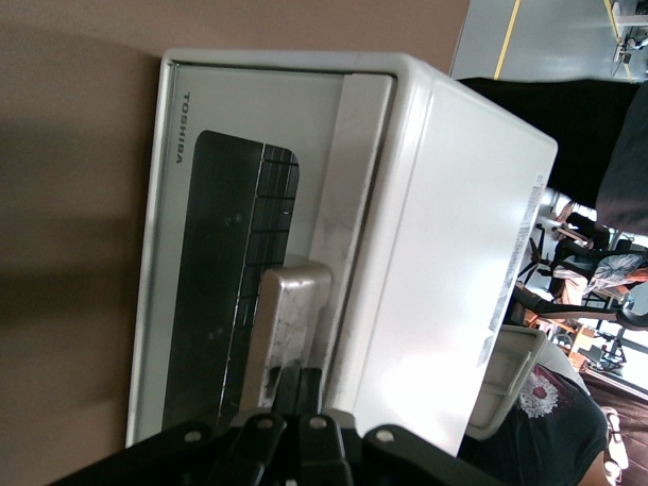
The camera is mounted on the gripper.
Q1. Taking 4 inches as the threshold, is the spot at pixel 340,141 beyond it from the camera? True or false?
A1. True.

Q2. Distance from camera: which is greater, the spot at pixel 495,385 or the spot at pixel 376,149?
A2. The spot at pixel 495,385.

Q3. depth of the spot at pixel 389,54
A3. 5.6 inches.

Q4. Quick one: the spot at pixel 64,116 or the spot at pixel 427,313, which is farther out from the camera?
A4. The spot at pixel 64,116.

Q5. What depth does the camera see the spot at pixel 437,104 at?
A5. 5.9 inches.

Q6. need distance the spot at pixel 427,313 to the spot at pixel 340,141
A6. 3.8 inches.

Q7. How long would a straight line from the spot at pixel 495,385 to the spot at pixel 389,54 be?
A7. 50.9 inches.

